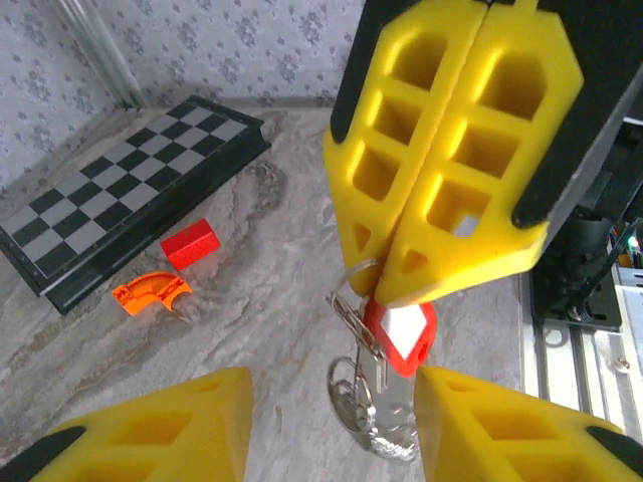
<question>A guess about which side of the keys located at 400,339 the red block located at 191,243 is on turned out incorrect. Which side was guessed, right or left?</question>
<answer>right</answer>
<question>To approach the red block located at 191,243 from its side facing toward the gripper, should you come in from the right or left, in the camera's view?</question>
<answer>right</answer>
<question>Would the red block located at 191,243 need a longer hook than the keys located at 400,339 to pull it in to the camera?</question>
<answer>yes</answer>
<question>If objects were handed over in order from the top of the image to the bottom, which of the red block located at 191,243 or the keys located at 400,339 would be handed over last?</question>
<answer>the keys</answer>
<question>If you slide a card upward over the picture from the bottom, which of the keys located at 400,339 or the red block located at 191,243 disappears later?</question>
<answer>the red block</answer>
